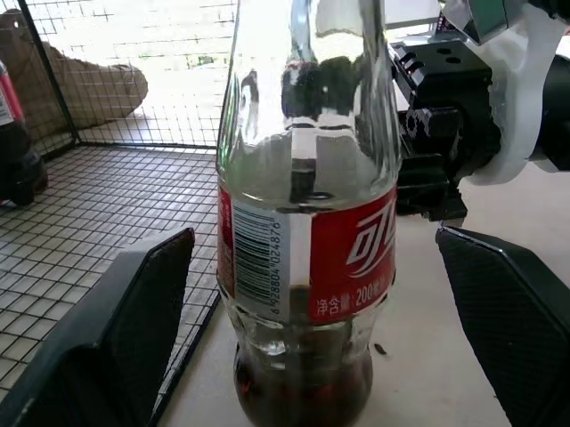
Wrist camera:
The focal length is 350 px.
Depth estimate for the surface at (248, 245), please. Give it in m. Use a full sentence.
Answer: The surface at (248, 245) lies at roughly 0.093 m from the camera.
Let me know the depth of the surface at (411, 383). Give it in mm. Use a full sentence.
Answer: The surface at (411, 383) is at a depth of 154 mm.
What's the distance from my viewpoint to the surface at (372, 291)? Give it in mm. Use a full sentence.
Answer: Measured from the camera, the surface at (372, 291) is 102 mm away.
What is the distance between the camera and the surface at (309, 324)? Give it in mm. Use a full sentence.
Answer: Measured from the camera, the surface at (309, 324) is 100 mm away.
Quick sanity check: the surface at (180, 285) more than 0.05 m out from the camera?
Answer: Yep.
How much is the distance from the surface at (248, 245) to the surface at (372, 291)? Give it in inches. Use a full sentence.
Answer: The real-world distance between the surface at (248, 245) and the surface at (372, 291) is approximately 1.5 in.
